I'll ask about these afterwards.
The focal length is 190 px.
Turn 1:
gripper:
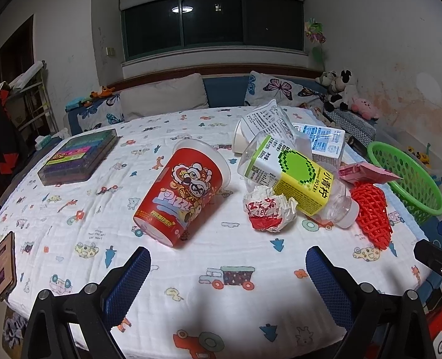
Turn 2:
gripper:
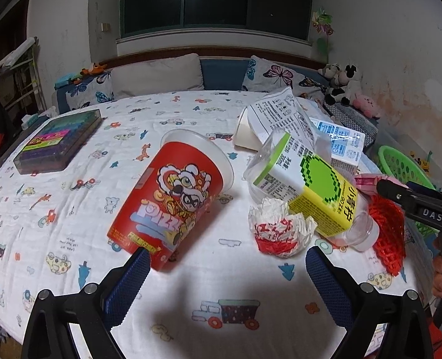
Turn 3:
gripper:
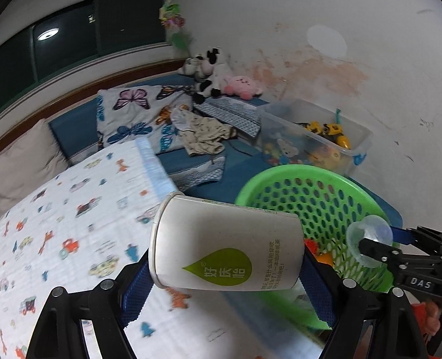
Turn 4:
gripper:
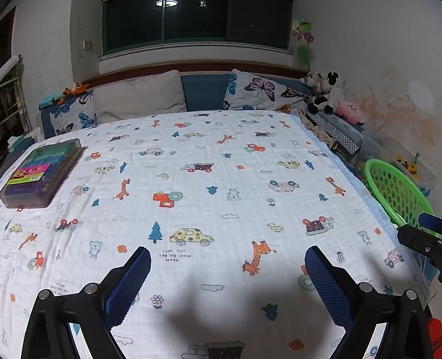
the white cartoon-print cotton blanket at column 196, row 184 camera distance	30.4 centimeters
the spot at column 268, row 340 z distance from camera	12.8 centimeters
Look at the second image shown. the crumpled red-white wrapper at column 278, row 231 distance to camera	14.7 centimeters
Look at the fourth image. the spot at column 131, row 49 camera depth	148.8 centimeters
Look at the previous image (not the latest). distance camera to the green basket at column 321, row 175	32.0 centimeters
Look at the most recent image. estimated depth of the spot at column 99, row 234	21.8 centimeters
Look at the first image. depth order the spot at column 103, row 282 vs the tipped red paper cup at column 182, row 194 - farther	The tipped red paper cup at column 182, row 194
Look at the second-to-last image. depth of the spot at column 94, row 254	21.0 centimeters
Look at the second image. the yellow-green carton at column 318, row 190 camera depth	15.1 centimeters
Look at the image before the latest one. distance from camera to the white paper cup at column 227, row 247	9.2 centimeters
